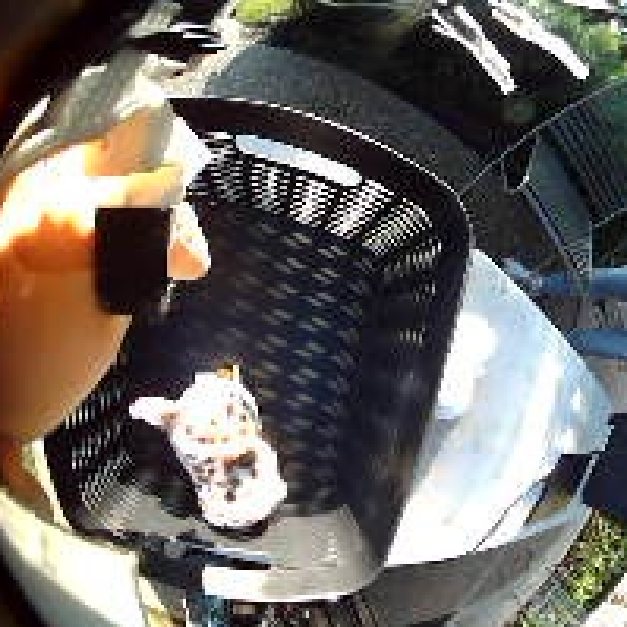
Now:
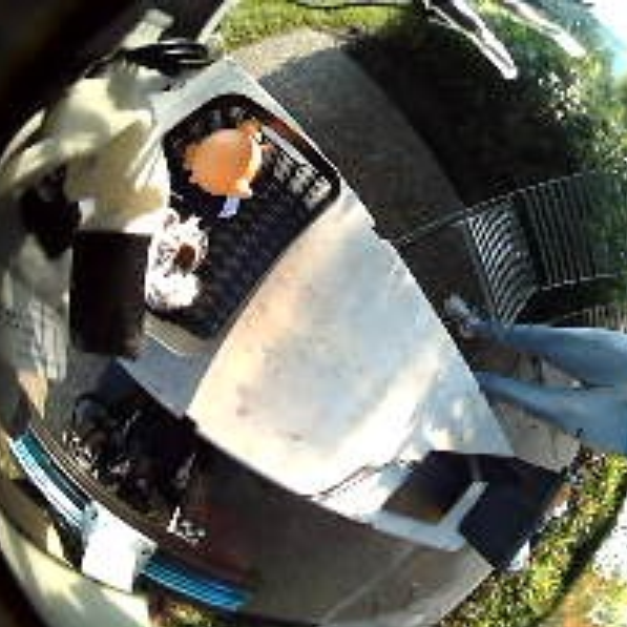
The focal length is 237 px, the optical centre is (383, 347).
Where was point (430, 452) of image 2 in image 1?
[560, 456]
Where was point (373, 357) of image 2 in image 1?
[505, 405]
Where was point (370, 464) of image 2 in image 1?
[515, 500]
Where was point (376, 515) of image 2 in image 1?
[520, 531]
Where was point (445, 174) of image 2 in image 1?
[443, 128]
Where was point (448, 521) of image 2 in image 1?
[575, 499]
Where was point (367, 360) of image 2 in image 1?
[500, 412]
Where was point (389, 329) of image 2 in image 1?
[512, 364]
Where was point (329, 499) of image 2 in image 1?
[483, 544]
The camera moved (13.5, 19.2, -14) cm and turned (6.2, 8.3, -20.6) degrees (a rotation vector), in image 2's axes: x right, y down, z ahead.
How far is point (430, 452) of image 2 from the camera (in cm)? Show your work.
Match in image 1: (560, 456)
Lens distortion: too large to triangulate
Estimated depth ~ 69.7 cm
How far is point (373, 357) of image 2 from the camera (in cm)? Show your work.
Match in image 1: (505, 405)
Lens distortion: too large to triangulate
Estimated depth ~ 55.8 cm
